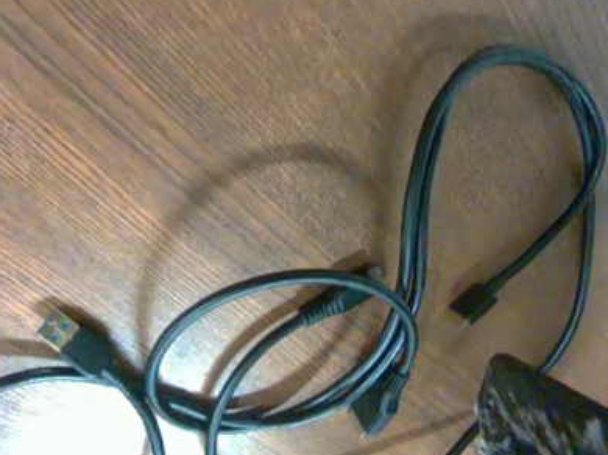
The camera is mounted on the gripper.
In the real world, the longest dimension of the small plug at x=81, y=346 is about 0.032 m.
The camera is separated from the small plug at x=81, y=346 by 0.208 m.
The true width of the small plug at x=81, y=346 is 0.015 m.
